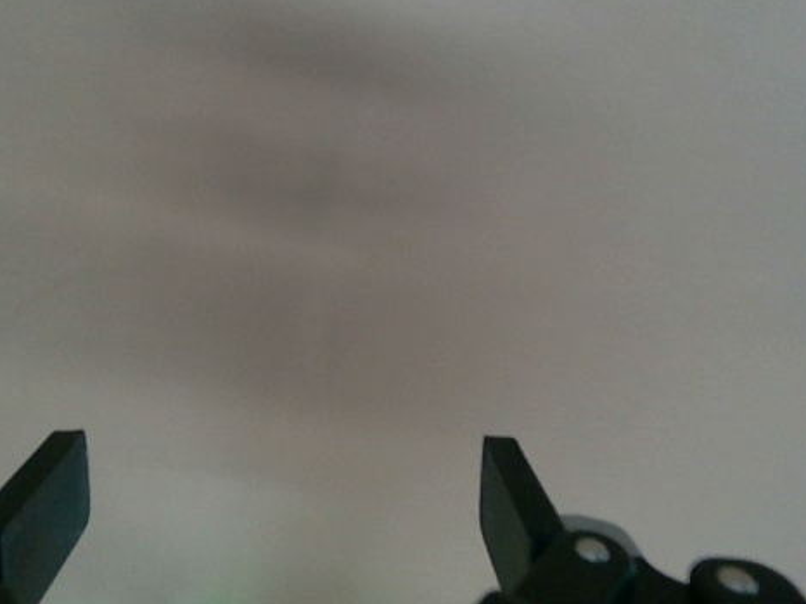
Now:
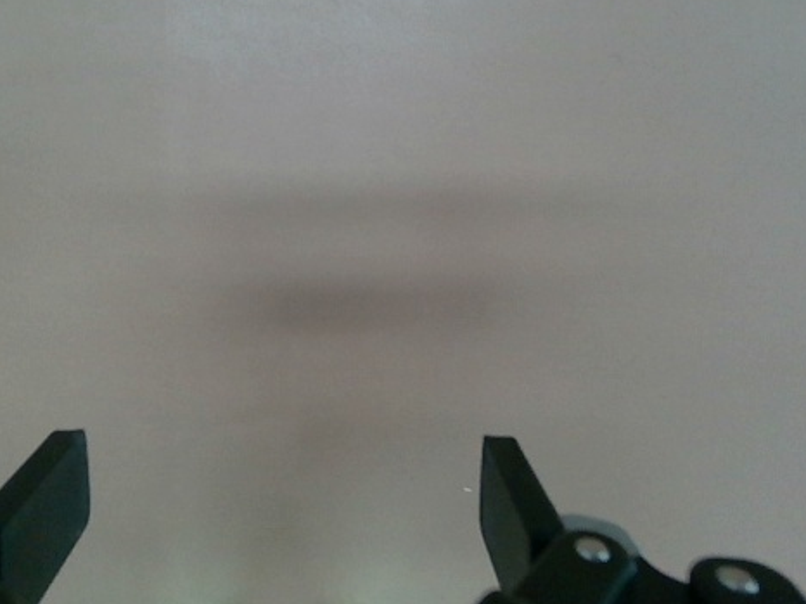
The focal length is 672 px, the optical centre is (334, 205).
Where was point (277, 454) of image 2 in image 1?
[359, 510]
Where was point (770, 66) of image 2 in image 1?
out of view
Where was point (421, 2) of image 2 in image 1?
[703, 73]
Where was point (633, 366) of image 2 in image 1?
[757, 491]
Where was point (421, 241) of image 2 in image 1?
[594, 335]
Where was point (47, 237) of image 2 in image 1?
[156, 244]
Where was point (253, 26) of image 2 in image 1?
[492, 51]
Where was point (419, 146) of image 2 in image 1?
[634, 235]
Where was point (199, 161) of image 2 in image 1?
[372, 197]
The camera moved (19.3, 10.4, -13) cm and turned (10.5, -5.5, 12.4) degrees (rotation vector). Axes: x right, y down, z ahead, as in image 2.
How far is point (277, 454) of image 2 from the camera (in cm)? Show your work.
Match in image 1: (359, 510)
Lens distortion: small
With the camera's turn undone = (359, 510) rotated by (-10.5, 5.5, -12.4) degrees = (518, 657)
Disparity in x = 518 - 277 = 241 px
Pixels from centre = 518 - 334 = 184 px
Depth = (focal length * move right - pixels from centre * move ahead) / disparity = (672 * 19.3 - 184 * (-13)) / 241 = (12969.6 - (-2392)) / 241 = 15361.6 / 241 = 63.7 cm
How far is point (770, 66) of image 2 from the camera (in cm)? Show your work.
Match in image 1: out of view, so can't triangulate
Estimated depth: about 55.8 cm
